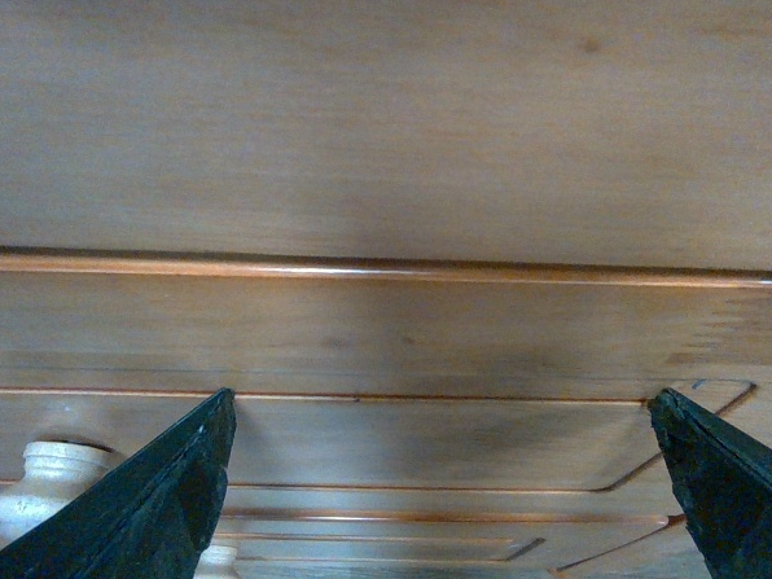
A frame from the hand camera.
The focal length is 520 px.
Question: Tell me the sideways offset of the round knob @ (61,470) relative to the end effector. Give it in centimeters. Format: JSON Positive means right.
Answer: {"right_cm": -8.3}

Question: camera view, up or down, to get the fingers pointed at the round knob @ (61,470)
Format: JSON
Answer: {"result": "down"}

